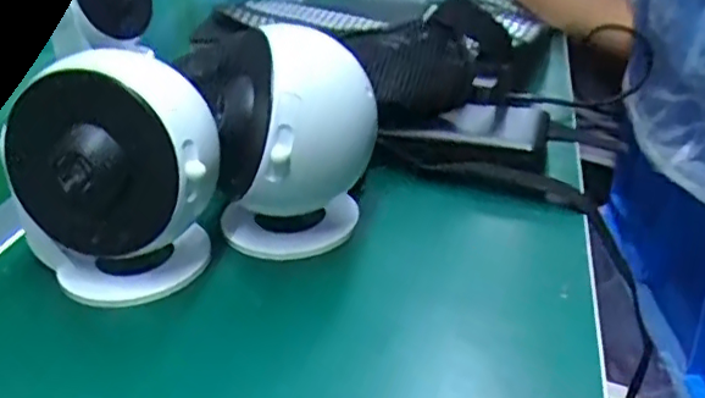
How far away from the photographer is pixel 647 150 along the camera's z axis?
51.5 centimetres

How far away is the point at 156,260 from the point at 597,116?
559mm

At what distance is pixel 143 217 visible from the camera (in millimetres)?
344

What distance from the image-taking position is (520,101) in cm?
56.9

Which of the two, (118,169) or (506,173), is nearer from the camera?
(118,169)

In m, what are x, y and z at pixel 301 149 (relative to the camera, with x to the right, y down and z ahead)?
(-0.026, -0.026, 0.356)

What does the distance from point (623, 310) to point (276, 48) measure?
14.79 inches

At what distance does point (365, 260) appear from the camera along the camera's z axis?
1.610ft

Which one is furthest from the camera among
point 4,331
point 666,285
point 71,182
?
point 666,285

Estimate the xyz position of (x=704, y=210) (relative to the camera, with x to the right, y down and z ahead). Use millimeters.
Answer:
(225, 7, 436)

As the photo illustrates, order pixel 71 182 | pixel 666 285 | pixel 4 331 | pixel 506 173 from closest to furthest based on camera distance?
pixel 71 182 < pixel 4 331 < pixel 506 173 < pixel 666 285

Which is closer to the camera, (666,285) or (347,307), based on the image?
(347,307)

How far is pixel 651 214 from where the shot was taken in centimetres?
56.0

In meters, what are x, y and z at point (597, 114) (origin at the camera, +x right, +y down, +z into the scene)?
(0.275, -0.095, 0.767)

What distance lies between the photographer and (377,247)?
0.497 m

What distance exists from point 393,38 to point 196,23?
0.267m

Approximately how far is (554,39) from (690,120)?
20.7 centimetres

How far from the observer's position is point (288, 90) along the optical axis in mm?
345

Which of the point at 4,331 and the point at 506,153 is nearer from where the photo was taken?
the point at 4,331

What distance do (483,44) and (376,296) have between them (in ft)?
0.735

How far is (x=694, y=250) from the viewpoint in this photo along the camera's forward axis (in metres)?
0.497

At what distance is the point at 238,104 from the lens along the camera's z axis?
37.8 centimetres

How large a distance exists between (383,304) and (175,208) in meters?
0.220
